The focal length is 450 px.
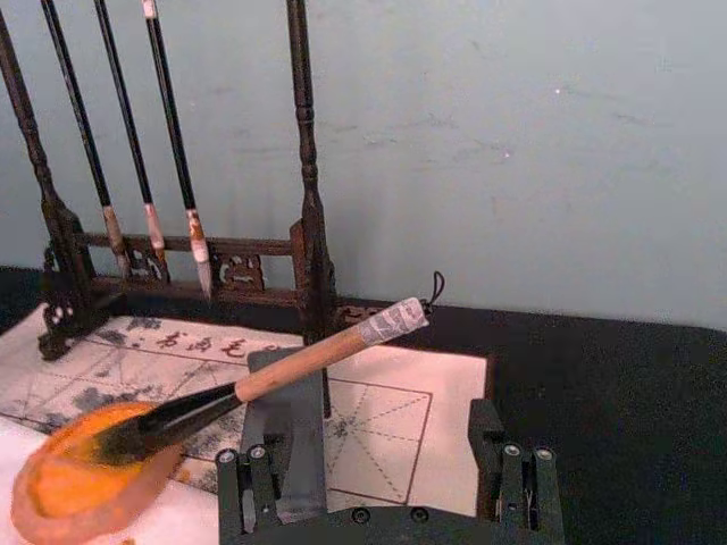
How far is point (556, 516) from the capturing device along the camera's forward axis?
0.116 meters

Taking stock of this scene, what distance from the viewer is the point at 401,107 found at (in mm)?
403

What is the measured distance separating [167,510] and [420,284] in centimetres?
30.5

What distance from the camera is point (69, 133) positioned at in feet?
1.699

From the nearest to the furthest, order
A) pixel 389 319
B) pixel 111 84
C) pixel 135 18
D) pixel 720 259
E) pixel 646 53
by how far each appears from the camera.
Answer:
pixel 389 319, pixel 646 53, pixel 720 259, pixel 135 18, pixel 111 84

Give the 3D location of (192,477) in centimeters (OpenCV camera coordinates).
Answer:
(-10.8, 13.1, 28.4)

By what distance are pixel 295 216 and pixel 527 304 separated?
10.16 inches

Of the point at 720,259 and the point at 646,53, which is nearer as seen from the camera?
the point at 646,53

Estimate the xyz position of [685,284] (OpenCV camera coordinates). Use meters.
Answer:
(0.293, 0.010, 0.400)

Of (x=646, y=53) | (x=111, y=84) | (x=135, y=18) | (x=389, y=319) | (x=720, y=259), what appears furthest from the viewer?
(x=111, y=84)

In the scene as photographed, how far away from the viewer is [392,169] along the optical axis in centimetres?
43.0

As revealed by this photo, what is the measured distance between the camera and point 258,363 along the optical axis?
28.3 cm

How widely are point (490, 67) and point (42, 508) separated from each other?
0.437 meters

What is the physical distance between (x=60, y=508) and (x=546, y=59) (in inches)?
17.92

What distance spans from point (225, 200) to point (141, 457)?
297 millimetres

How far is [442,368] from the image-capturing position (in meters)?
0.370

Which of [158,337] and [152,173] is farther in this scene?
[152,173]

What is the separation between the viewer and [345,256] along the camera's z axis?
0.486m

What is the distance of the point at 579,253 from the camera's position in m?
0.415

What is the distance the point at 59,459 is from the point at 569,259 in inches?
17.04

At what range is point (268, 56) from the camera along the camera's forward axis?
41.8 cm

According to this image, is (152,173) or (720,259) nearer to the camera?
(720,259)

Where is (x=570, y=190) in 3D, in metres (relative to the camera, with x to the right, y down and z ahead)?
(0.186, -0.073, 0.393)
